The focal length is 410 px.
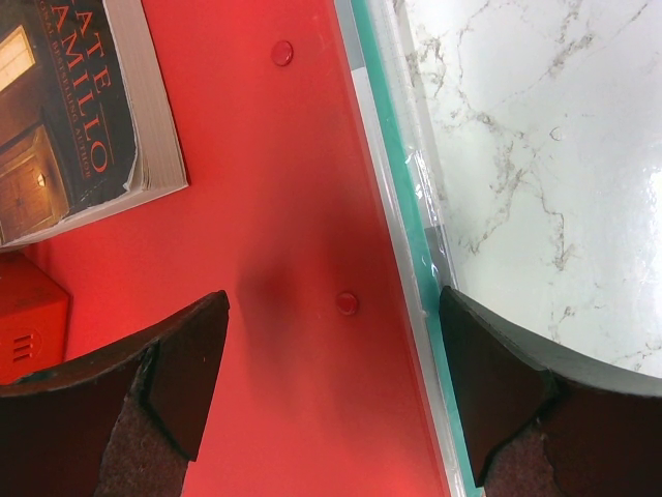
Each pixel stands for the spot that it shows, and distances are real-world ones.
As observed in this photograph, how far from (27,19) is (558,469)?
0.238 metres

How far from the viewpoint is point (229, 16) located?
5.90 inches

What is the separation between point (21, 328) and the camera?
0.199 meters

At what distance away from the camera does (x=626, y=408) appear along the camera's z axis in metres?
0.054

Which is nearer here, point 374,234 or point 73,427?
point 73,427

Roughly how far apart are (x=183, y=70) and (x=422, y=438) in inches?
6.65

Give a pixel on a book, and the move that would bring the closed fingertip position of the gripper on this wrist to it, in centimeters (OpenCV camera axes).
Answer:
[62,115], offset (-11.3, -7.5, 1.9)

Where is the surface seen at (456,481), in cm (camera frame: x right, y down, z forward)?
(4.4, 8.5, 14.7)

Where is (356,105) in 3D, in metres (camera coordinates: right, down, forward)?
(0.007, -0.050, 0.139)

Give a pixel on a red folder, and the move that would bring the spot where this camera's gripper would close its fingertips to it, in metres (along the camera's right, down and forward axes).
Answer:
(300, 155), offset (-0.012, -0.053, -0.001)

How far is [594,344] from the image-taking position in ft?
0.500

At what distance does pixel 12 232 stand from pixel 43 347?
62 mm

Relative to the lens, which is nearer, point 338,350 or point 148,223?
point 338,350

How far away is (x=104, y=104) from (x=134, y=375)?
0.393 feet

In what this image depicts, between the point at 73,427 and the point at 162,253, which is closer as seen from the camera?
the point at 73,427

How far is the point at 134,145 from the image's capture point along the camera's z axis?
15.0 cm

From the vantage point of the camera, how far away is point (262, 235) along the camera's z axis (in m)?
0.160

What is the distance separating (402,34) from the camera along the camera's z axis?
15.8 cm

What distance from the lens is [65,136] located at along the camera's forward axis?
0.554ft
